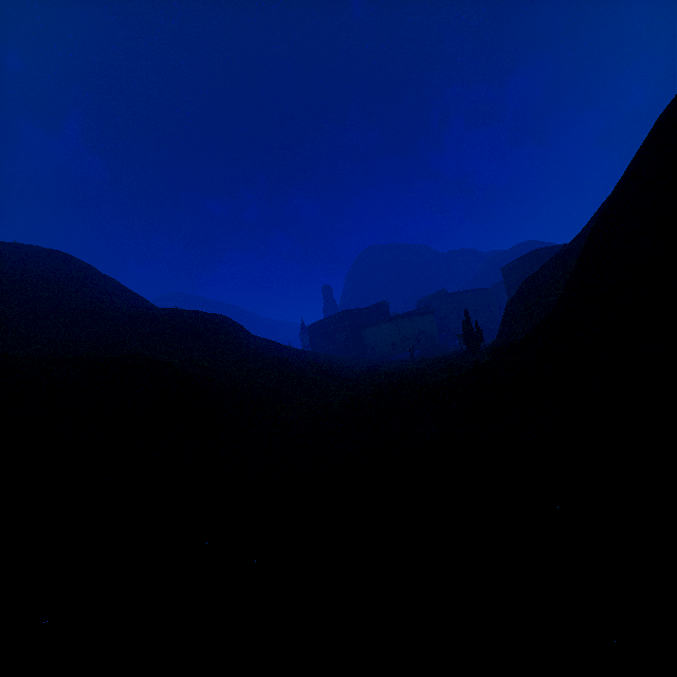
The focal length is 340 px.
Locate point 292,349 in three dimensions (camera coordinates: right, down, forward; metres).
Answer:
(-6.59, 1.59, 48.47)

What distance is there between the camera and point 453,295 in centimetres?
7494

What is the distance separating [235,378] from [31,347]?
40.5 feet

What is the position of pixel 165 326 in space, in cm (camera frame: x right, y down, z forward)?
(-1487, -105, 2909)

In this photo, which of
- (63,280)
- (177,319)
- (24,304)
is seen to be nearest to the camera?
(24,304)

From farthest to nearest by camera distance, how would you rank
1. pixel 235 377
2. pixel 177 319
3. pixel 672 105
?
pixel 177 319
pixel 235 377
pixel 672 105

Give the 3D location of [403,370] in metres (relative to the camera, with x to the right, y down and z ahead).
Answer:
(5.86, 2.91, 30.52)

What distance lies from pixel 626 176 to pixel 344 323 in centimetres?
5921

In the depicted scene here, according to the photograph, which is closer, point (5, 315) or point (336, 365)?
point (5, 315)

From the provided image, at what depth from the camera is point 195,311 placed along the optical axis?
3491 centimetres

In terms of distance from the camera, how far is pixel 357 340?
67.7 metres

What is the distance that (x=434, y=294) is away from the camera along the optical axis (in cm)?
7888

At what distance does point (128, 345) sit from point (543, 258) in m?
49.6

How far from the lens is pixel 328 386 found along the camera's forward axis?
2431 centimetres

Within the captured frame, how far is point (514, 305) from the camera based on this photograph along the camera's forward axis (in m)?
26.8

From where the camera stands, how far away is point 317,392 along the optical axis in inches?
851

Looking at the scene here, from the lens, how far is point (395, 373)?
27.8 metres

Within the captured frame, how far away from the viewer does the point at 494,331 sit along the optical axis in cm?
7650

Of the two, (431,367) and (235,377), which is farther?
(431,367)

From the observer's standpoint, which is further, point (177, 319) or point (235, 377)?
point (177, 319)

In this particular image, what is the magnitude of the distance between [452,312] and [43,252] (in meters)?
68.7

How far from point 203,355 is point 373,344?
4239cm

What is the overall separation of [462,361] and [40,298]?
34.7 meters
